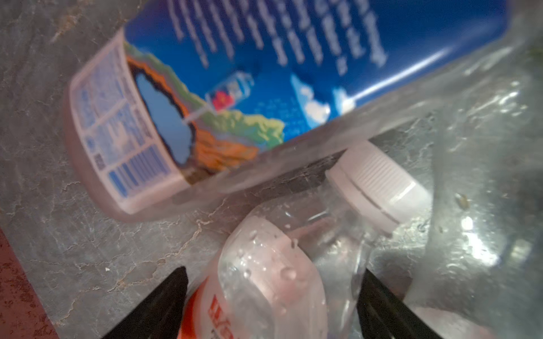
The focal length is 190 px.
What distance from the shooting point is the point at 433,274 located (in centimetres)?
10.7

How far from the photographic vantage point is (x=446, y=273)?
105mm

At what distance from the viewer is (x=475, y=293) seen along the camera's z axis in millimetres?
104

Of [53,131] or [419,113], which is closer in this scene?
[419,113]

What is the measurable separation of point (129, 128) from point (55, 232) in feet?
0.81

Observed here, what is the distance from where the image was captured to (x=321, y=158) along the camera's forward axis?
0.11m

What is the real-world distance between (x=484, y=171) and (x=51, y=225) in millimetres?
349

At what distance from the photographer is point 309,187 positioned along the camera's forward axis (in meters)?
0.12

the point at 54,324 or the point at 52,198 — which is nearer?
the point at 52,198

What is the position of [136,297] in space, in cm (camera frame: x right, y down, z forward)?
(-13.1, 11.9, 18.7)

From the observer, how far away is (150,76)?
50 millimetres

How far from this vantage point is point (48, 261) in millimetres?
216

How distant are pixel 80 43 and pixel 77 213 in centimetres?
14.1

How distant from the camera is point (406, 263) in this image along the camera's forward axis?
11.0 centimetres

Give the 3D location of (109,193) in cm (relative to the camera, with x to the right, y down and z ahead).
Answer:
(-5.4, 0.8, 6.5)

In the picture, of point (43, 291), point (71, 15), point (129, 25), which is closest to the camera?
point (129, 25)

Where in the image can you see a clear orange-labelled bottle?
(265, 281)

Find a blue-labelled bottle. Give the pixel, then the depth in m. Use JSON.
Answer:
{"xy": [265, 74], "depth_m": 0.042}

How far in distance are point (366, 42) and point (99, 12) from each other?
17.4 cm
